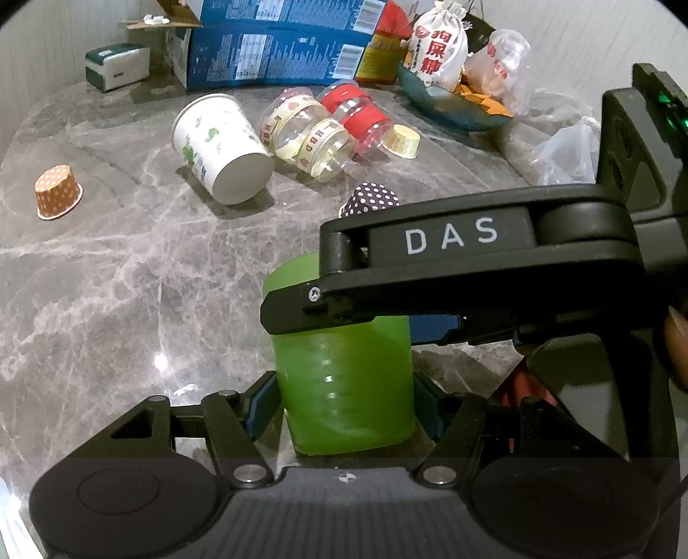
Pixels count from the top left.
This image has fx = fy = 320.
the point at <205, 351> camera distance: 0.164 m.
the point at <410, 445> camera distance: 0.167 m.
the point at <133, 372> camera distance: 0.143 m.
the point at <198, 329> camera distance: 0.170 m.
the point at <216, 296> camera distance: 0.185 m.
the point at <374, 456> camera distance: 0.159 m.
